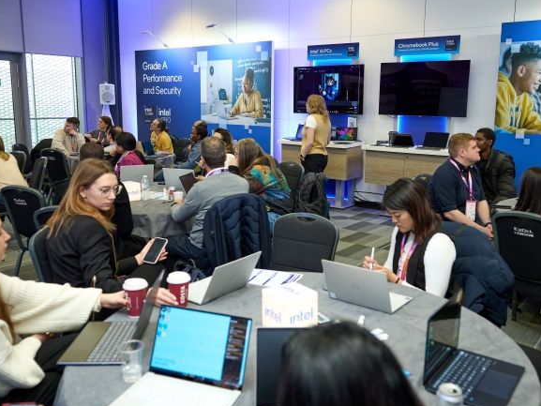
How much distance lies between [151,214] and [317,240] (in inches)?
64.8

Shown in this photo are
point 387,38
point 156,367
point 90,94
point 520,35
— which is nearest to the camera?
point 156,367

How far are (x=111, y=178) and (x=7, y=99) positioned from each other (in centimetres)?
900

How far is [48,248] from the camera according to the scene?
250 cm

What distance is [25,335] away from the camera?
2.13 m

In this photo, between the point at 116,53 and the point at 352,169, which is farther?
the point at 116,53

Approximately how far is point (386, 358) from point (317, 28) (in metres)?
8.00

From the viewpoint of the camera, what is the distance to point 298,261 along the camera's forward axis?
3.11 meters

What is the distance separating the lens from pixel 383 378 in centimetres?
78

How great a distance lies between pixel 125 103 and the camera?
11.7 metres

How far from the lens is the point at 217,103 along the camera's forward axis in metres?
9.66

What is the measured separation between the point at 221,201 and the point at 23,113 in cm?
880

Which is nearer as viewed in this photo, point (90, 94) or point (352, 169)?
point (352, 169)

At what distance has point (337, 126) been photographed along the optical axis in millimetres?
8112

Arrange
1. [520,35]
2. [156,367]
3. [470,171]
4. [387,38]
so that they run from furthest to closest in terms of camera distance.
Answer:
1. [387,38]
2. [520,35]
3. [470,171]
4. [156,367]

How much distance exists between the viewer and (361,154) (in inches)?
311

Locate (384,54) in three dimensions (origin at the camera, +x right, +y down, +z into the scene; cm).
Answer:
(176, -228, 741)

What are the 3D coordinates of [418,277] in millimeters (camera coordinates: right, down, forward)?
(754, 376, 2478)

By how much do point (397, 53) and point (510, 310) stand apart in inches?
177

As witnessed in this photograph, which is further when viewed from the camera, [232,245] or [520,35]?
[520,35]

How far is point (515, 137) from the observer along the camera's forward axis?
6.20 meters

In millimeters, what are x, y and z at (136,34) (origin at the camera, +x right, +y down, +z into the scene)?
(-3047, -3846, 11173)

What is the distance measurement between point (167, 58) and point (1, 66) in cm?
331
